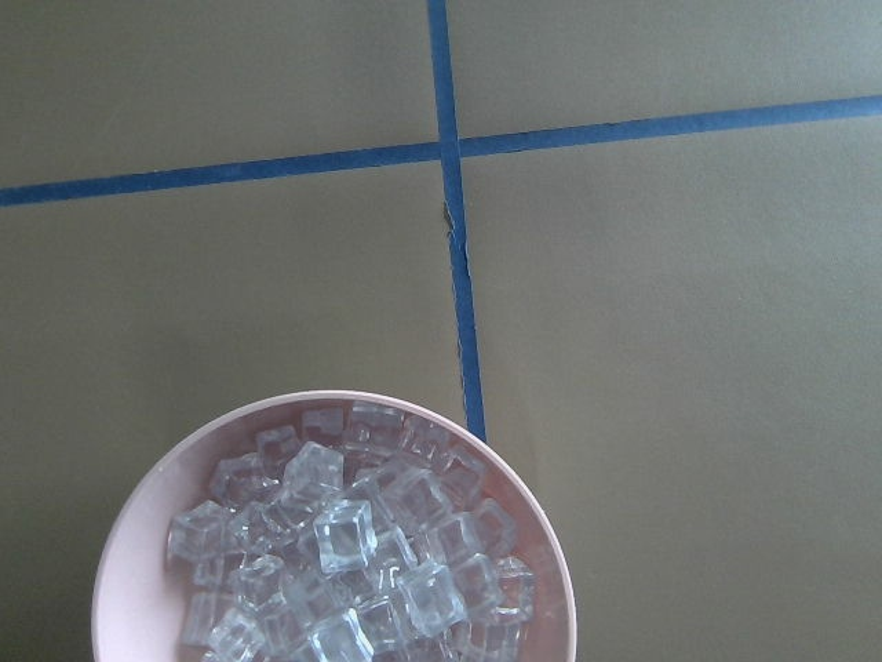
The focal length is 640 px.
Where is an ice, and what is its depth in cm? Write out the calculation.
Position in the image: (346, 552)
Edges: (338, 499), (351, 569)
Size in pixels = sqrt((351 - 338)^2 + (569 - 499)^2) = 71 px
Actual size ≈ 3.1 cm
Distance = focal length * actual size / size in pixels = 640 * 3.1 / 71 = 27.9 cm
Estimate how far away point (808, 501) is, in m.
0.358
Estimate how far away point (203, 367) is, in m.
0.360
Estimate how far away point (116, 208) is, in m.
0.357
